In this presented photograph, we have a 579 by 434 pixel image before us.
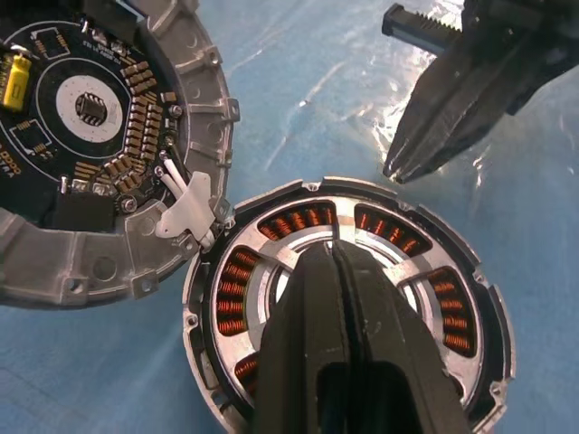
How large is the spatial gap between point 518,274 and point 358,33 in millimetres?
228

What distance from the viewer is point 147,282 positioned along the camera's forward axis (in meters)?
0.092

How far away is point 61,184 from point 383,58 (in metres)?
0.252

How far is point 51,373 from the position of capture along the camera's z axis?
0.372 feet

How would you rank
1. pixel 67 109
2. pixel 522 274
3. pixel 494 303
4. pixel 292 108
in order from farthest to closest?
pixel 292 108 → pixel 522 274 → pixel 494 303 → pixel 67 109

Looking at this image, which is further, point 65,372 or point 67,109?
point 65,372

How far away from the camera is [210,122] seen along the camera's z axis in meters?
0.111

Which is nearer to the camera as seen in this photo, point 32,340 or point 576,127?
point 32,340

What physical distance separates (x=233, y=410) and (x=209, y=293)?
0.032 meters

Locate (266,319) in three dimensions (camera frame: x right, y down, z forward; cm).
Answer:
(-0.7, 2.9, 10.2)

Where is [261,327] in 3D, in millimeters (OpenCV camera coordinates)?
(-8, 30, 98)

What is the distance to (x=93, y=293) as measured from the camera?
8.1cm

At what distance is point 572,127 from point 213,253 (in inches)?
10.35

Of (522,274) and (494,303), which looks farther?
(522,274)

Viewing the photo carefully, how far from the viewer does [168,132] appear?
10.4 centimetres

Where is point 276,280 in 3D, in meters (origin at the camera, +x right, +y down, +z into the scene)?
(-0.004, 0.019, 0.108)

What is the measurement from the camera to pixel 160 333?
0.125 m

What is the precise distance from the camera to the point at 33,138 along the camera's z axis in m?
0.079

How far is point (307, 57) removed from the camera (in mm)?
258

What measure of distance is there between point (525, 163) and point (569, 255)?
6.6cm

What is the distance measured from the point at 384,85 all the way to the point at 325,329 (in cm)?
22.0

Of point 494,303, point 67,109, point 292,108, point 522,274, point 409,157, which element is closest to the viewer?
point 67,109

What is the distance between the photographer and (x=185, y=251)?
10.3 centimetres
